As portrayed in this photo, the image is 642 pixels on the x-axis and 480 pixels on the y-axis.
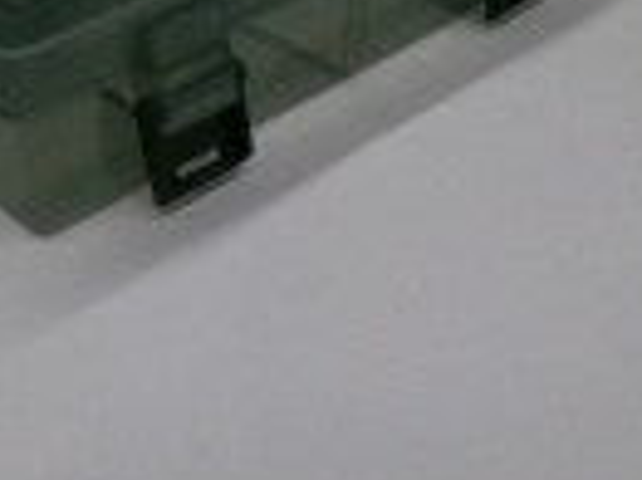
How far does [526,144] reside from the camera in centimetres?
26.2

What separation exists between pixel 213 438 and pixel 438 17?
154mm

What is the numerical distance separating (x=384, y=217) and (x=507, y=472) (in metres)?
0.072

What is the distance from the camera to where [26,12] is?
0.695ft

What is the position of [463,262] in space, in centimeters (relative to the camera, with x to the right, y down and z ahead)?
(2.9, 0.5, 22.7)

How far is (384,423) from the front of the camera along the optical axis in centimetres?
19.1

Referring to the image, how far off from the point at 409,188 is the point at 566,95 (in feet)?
0.187

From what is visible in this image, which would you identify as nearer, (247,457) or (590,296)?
(247,457)

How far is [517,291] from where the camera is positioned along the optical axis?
0.723ft

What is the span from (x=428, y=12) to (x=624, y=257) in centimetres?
9.7

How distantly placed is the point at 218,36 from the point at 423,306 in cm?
7.1

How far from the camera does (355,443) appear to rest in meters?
0.187

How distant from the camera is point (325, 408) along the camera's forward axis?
193mm

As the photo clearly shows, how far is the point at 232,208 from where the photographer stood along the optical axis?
0.238m

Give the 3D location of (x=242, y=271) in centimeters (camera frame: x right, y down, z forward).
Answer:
(-1.7, 0.7, 22.2)

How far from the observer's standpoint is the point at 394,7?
28.1 centimetres

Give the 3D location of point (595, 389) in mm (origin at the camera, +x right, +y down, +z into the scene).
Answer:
(49, 28, 200)

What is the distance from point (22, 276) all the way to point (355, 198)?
0.076m

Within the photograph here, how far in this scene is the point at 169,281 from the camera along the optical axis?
0.718 ft
